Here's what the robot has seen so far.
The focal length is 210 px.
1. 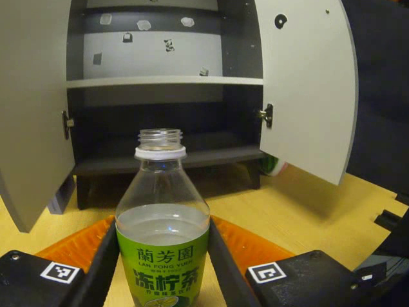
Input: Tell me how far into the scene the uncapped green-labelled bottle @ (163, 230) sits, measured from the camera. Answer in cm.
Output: 11.1
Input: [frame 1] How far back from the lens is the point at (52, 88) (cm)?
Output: 25.0
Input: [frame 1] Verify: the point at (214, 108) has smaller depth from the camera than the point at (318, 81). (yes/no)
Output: No.
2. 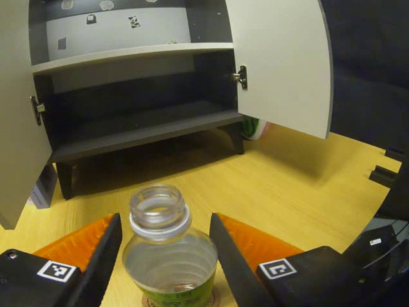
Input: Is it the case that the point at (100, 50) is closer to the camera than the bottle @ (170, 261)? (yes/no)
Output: No.
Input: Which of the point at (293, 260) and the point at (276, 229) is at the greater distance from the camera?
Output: point at (276, 229)
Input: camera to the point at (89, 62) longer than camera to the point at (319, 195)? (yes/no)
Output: No.
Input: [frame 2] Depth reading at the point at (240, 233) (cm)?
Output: 12.1
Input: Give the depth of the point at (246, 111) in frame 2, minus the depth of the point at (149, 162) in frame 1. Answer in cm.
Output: 35.6
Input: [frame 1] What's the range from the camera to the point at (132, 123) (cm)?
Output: 60.5
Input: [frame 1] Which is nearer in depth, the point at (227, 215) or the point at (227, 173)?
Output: point at (227, 215)
